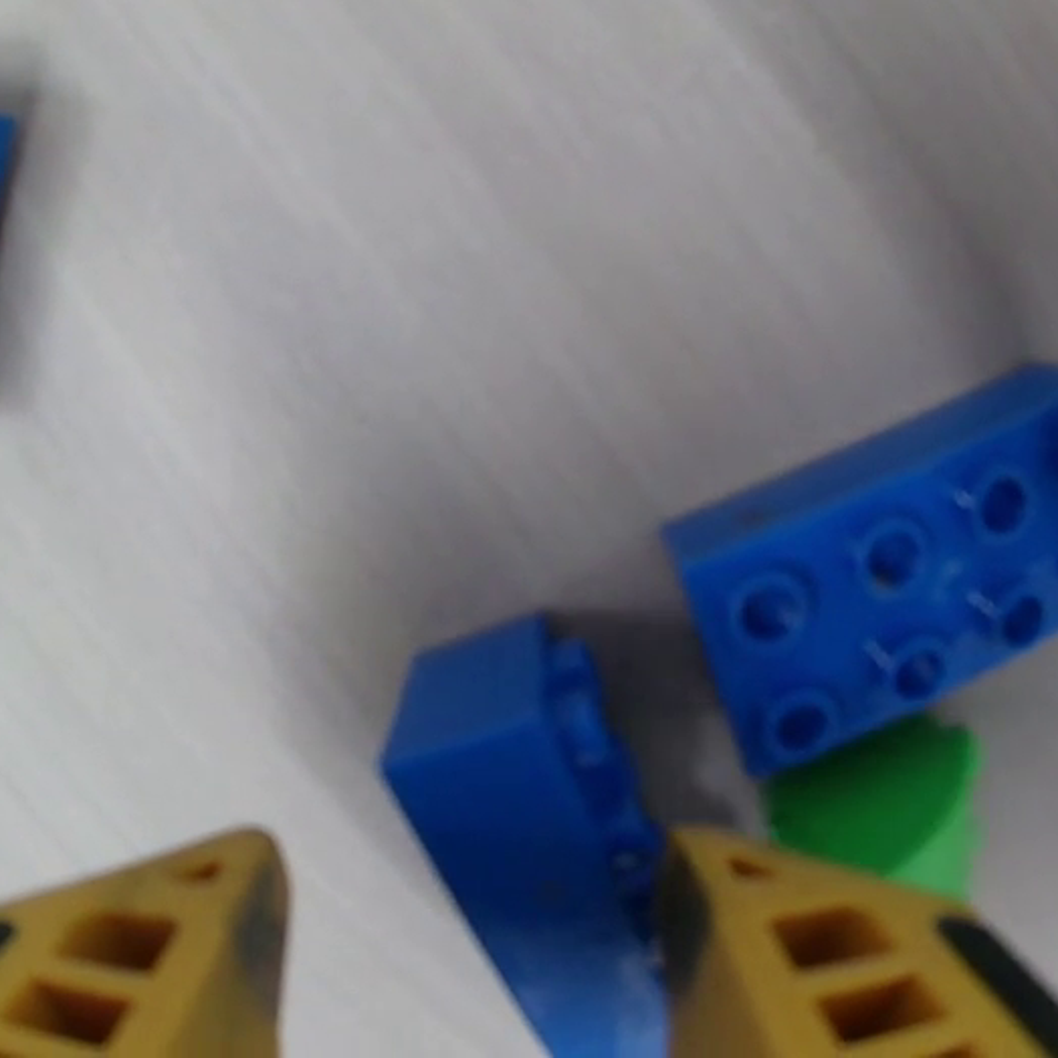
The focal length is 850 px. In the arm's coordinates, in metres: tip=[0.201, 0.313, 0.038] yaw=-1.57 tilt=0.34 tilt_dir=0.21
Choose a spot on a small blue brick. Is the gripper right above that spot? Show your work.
Small blue brick: pixel (507, 774)
Going straight down, the gripper lands at: (502, 870)
Error right in the image ≈ 0.000 m
Error up in the image ≈ 0.017 m
Image right, in the arm's axes = (cos(yaw), sin(yaw)) = (cos(-1.57), sin(-1.57)) = (0.001, -1.000)
Image up, in the arm's axes = (-sin(yaw), cos(yaw)) = (1.000, 0.001)
Move = error right × image right + error up × image up = 0.000 × (0.001, -1.000) + 0.017 × (1.000, 0.001) = (0.017, 0.000) m
Goal = tip + move = (0.201, 0.313) + (0.017, 0.000) = (0.218, 0.313) m
Length of the move = √(0.017² + 0.000²) = 0.017 m
Lined up (within 0.02 m)? 0.017 < 0.02, so yes
